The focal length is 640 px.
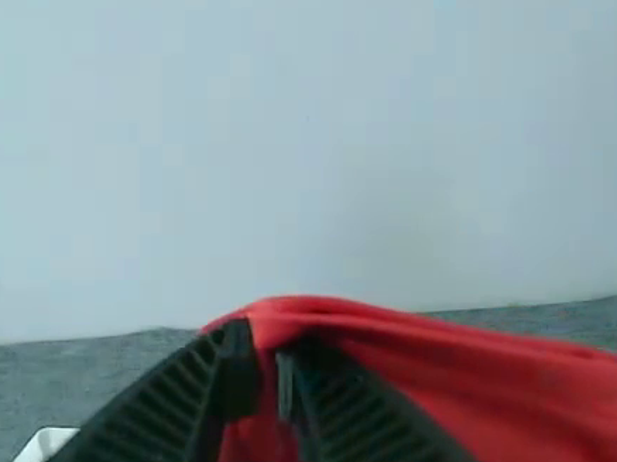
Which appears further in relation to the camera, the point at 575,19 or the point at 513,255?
the point at 513,255

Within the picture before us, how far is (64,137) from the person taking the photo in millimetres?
472

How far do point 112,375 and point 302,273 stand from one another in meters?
0.182

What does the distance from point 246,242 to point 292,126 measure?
110 mm

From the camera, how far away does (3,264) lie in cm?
52.5

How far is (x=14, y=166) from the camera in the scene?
0.481m

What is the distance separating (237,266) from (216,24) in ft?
0.660

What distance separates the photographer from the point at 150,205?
1.658 ft

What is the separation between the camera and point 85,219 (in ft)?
1.667

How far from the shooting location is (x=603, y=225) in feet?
1.786

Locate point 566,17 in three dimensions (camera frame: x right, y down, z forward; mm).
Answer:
(180, -149, 451)

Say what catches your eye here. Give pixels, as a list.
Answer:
- red shirt (439, 363)

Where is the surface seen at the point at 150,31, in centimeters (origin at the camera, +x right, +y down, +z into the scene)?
(-10.9, -13.7, 43.8)

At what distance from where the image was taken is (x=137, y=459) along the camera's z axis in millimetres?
90

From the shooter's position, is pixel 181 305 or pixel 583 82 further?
pixel 181 305

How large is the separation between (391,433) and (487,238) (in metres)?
0.469

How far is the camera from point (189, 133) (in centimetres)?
47.6
